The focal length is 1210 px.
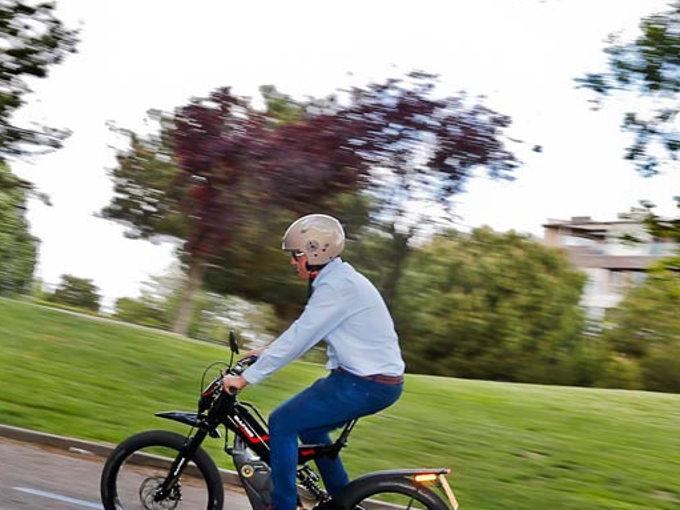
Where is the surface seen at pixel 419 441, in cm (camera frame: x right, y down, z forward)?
(111, 259, 1675)

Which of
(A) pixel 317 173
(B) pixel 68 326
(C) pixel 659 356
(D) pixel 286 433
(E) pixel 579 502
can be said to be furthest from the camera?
(C) pixel 659 356

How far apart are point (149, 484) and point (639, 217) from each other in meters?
6.24

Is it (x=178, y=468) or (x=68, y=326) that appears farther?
(x=68, y=326)

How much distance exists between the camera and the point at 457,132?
1151 inches

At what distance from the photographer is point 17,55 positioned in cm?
3325

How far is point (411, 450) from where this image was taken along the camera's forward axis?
15980 mm

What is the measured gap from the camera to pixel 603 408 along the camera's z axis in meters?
23.6

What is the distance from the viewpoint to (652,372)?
4362 centimetres

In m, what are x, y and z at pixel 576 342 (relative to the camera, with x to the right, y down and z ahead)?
(9.31, 3.47, 46.79)

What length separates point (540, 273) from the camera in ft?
156

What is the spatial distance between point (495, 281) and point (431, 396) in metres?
24.8

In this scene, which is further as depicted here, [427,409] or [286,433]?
[427,409]

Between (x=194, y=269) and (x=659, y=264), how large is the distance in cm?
2250

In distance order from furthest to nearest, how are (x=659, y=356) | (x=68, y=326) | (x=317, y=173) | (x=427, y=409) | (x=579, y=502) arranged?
(x=659, y=356)
(x=317, y=173)
(x=68, y=326)
(x=427, y=409)
(x=579, y=502)

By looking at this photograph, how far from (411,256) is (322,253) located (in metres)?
26.7

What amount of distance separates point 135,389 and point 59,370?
1.26m

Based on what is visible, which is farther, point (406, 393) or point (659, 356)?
point (659, 356)

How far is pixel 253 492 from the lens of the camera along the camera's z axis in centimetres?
729

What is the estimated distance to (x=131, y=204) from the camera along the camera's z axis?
3688cm

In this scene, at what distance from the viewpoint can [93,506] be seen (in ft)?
30.6

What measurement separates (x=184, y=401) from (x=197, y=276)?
14.5 meters

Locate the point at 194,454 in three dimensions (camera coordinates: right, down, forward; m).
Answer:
(-0.88, 1.23, 7.61)
